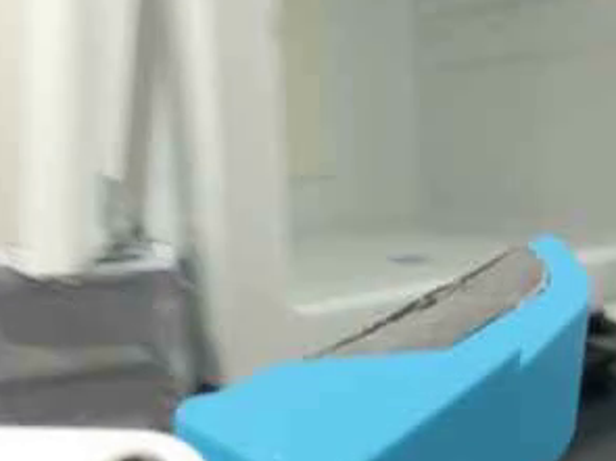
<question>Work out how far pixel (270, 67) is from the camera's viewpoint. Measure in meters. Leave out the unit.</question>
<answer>0.456</answer>
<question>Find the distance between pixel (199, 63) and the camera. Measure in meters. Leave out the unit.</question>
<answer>0.453</answer>
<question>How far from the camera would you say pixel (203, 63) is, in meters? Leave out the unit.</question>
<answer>0.449</answer>
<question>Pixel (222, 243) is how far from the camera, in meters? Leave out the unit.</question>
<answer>0.454</answer>
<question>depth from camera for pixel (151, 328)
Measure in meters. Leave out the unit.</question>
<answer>0.419</answer>
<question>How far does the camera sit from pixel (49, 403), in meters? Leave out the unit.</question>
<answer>0.414</answer>
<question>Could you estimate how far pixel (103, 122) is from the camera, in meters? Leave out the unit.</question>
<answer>0.453</answer>
